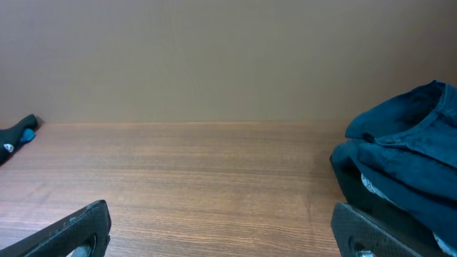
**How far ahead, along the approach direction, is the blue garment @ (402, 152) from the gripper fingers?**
154 mm.

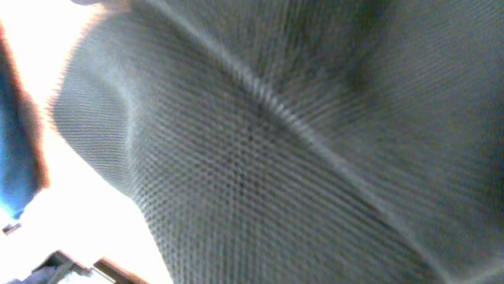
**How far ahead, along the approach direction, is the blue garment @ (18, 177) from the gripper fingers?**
166 mm.

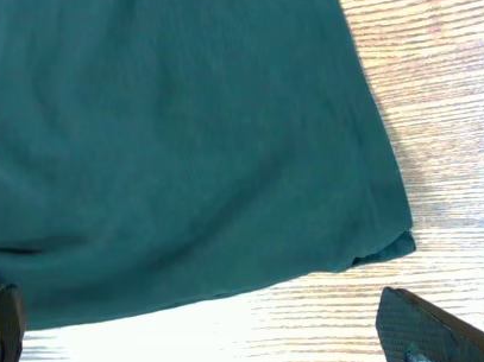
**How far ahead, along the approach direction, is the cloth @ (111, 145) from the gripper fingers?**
174 mm.

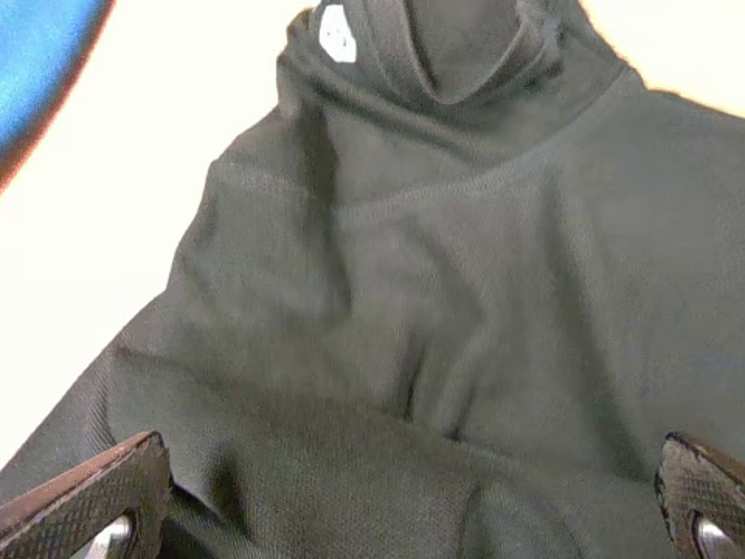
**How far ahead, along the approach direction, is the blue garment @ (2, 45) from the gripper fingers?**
155 mm.

